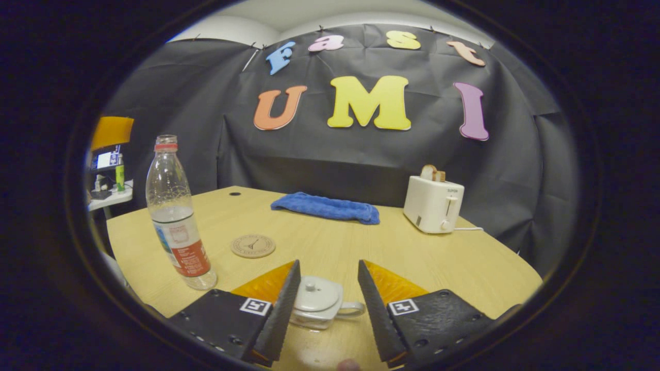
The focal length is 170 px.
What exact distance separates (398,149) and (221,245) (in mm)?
648

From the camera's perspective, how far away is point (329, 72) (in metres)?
0.639

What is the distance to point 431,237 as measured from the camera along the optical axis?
1.189 feet

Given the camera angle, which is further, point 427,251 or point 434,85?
point 434,85

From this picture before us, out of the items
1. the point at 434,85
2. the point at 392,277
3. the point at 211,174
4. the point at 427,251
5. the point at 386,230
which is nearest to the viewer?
the point at 392,277

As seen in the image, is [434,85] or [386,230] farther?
[434,85]

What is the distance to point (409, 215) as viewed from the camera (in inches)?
19.44

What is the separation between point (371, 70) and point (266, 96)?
606 millimetres

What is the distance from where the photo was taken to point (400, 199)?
61.0cm

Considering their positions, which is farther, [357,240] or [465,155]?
[465,155]

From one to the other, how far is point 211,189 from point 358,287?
1.059 metres

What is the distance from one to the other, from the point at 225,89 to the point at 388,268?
4.439ft

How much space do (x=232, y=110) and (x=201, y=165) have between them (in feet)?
1.517

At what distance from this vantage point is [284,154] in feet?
2.416

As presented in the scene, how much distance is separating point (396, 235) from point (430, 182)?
7.35 inches

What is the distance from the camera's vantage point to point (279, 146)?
74.4 cm

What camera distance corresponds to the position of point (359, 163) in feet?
2.073

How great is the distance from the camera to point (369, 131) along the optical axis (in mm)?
609

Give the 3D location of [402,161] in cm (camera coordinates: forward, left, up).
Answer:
(57.5, -27.1, 12.1)

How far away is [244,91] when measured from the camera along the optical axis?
0.812 metres

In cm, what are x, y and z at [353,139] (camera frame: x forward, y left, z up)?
(63.4, -9.1, 23.2)

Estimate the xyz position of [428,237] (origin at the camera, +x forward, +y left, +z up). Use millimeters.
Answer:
(367, -259, -145)

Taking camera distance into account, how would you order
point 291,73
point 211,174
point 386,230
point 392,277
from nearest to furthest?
1. point 392,277
2. point 386,230
3. point 291,73
4. point 211,174
